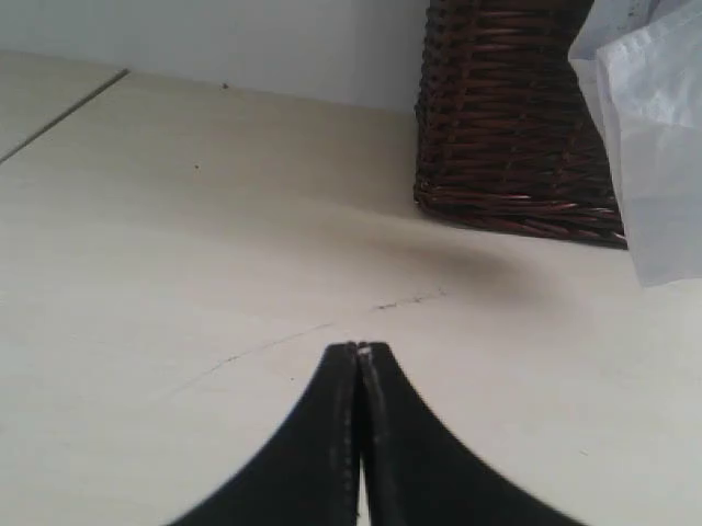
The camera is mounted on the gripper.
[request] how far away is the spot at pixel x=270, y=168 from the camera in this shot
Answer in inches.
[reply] About 20.8 inches from the camera.
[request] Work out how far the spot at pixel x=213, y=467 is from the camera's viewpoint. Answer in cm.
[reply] Roughly 27.4 centimeters.
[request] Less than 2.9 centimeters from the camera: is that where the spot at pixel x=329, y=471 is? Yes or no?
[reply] No
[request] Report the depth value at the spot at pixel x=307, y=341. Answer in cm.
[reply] Close to 34.7 centimeters.
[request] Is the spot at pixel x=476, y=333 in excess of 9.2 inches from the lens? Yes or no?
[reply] Yes
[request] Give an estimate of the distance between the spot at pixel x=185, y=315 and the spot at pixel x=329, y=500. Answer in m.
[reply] Best guess: 0.315 meters.
